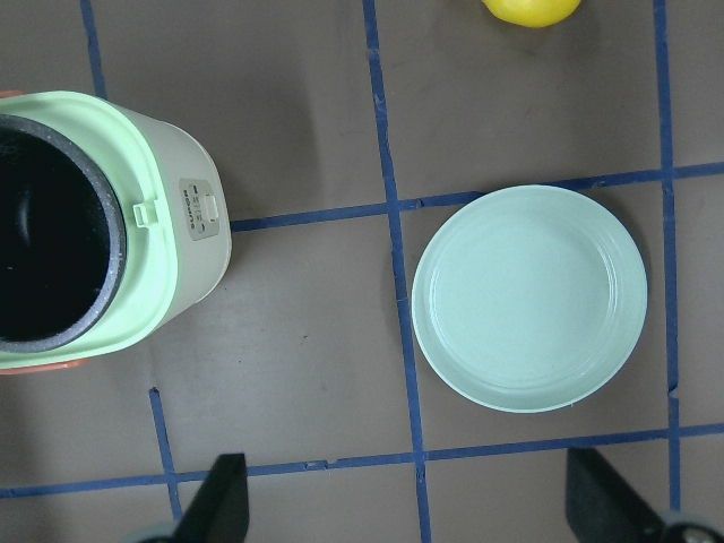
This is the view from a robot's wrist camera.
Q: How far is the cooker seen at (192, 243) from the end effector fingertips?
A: About 9.7 inches
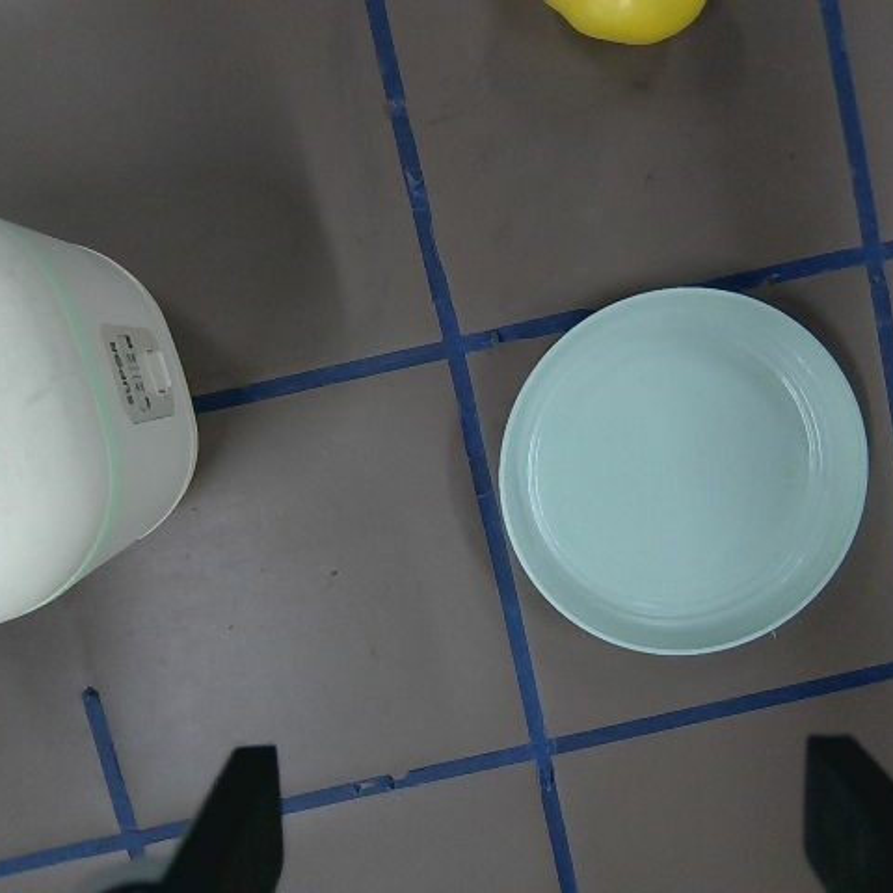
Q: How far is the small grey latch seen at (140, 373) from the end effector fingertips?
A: About 11.5 inches
